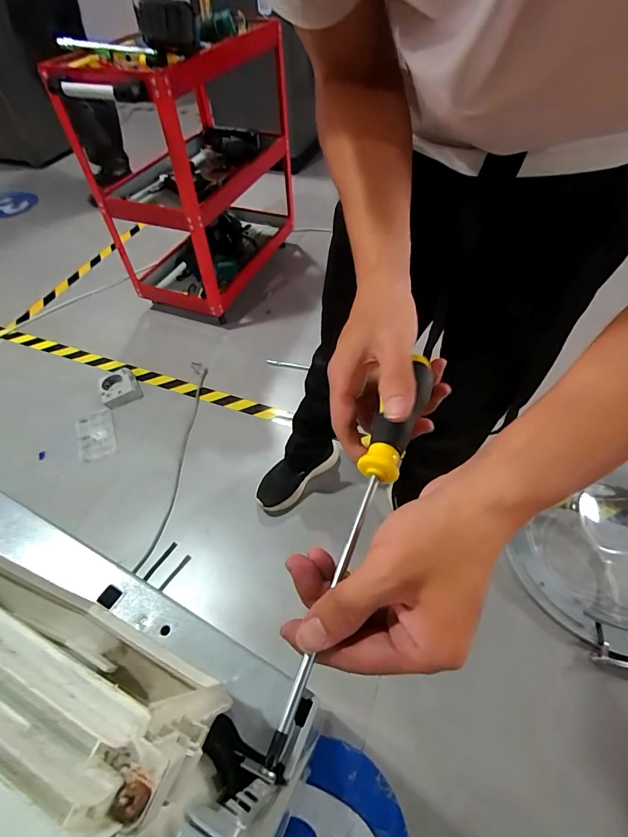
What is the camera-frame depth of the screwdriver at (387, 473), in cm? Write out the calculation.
Edge pixels: (426, 360), (265, 761)
Real size across the line of sight ≈ 27.1 cm
Size in the image = √((426 - 265)² + (761 - 360)²) = 432 px
Focal length ≈ 390 px
Depth = focal length × real size / size in the image = 390 × 27.1 / 432 = 24.5 cm
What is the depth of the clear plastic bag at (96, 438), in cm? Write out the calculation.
Edge pixels: (96, 409), (96, 460)
Real size across the line of sight ≈ 15.0 cm
Size in the image = 460 - 409 = 51 px
Depth = focal length × real size / size in the image = 390 × 15.0 / 51 = 114.7 cm
